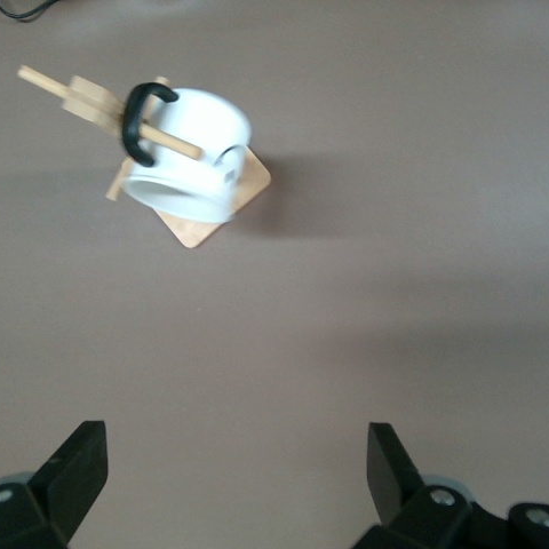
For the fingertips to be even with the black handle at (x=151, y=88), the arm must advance 15.9 cm.
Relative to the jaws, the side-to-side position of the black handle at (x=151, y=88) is 6.9 cm left.
